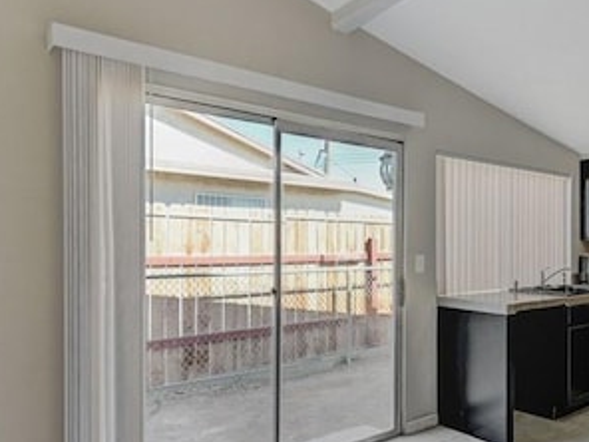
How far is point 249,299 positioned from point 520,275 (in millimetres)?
2359

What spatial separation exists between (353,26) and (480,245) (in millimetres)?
1864

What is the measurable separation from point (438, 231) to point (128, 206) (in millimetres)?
2032

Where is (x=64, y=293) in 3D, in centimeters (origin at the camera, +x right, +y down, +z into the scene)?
(-93, 32, 258)

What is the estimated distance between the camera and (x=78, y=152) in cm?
258

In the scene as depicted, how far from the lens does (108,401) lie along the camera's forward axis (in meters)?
2.60

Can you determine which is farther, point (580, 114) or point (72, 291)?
point (580, 114)

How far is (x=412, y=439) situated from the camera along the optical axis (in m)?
3.43

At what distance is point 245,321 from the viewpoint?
10.5ft

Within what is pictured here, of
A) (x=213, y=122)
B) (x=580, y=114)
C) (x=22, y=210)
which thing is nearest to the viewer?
(x=22, y=210)

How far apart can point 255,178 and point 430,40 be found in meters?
1.42

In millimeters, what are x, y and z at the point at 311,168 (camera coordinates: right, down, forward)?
(132, -315, 3333)

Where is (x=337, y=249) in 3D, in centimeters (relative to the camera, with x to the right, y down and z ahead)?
(30, 19, 343)

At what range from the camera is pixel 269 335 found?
3.15m

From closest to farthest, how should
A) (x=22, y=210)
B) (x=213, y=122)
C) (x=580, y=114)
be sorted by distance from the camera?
(x=22, y=210), (x=213, y=122), (x=580, y=114)

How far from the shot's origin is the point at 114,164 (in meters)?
2.64

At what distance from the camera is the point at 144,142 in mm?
2696

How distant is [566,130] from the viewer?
4.23m

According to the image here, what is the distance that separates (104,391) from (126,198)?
2.81 ft

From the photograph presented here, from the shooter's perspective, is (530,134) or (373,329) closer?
(373,329)

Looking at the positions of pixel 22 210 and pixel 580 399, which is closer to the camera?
pixel 22 210

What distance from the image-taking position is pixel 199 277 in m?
3.11

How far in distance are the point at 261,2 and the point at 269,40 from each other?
0.67ft
